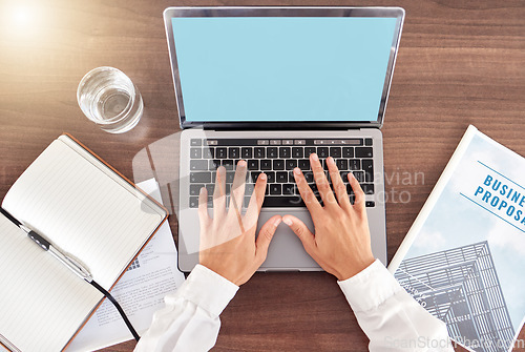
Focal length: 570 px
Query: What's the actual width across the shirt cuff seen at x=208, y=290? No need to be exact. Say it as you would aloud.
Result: Seven centimetres
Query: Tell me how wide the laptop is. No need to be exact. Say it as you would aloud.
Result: Thirty-one centimetres
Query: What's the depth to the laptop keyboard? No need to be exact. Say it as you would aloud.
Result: Eighty-two centimetres
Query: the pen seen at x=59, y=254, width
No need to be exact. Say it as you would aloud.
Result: One centimetre
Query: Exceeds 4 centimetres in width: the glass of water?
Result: Yep
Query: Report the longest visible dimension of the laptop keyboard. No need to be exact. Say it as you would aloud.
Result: Twenty-six centimetres
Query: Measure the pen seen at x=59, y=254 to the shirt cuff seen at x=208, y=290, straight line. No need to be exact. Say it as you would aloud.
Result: Twenty-one centimetres
